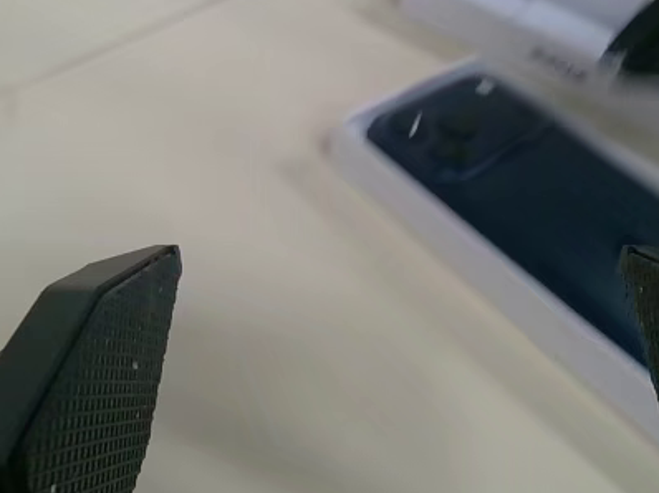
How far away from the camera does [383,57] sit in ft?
1.022

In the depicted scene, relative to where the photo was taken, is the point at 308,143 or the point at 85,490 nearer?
the point at 85,490

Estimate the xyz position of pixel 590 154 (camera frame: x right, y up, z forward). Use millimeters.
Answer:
(104, 37, 258)

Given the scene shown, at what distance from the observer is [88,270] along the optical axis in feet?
0.277

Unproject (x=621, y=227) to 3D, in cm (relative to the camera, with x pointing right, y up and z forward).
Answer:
(10.6, 0.7, 23.4)

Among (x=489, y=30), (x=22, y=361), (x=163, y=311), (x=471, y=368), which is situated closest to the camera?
(x=22, y=361)

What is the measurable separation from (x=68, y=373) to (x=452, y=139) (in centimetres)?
20.6

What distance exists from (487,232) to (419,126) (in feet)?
0.180

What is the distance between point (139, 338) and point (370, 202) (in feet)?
0.556

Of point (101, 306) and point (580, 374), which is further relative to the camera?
point (580, 374)

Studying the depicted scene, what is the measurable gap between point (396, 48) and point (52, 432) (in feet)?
0.938

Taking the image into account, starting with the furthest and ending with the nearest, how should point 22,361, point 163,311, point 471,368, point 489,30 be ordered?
point 489,30 → point 471,368 → point 163,311 → point 22,361

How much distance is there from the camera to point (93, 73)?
0.887 ft

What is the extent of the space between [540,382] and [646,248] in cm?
12.2

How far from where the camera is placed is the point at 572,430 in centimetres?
19.9

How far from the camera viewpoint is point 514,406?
202mm

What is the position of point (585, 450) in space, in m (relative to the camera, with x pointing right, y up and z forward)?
(0.076, -0.061, 0.195)

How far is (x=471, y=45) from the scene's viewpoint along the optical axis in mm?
329

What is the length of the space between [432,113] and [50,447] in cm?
22.0

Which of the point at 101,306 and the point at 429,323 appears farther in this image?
the point at 429,323

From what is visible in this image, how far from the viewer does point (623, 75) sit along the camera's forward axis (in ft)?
0.683

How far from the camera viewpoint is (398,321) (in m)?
0.215

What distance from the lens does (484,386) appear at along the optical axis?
0.672ft
